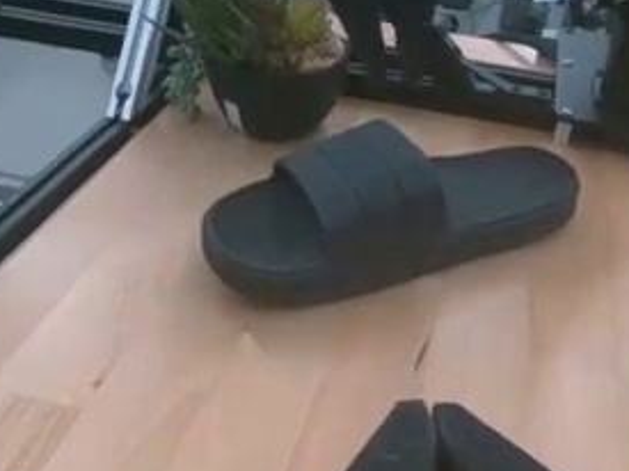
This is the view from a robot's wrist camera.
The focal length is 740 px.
With the gripper opened to 4.9 centimeters, will the black slide located at 371,213 fit between the fingers?
A) No
B) Yes
A
Please tell me the depth of the black slide located at 371,213 as seen from the camera.
A) 21.5 centimeters
B) 37.2 centimeters
B
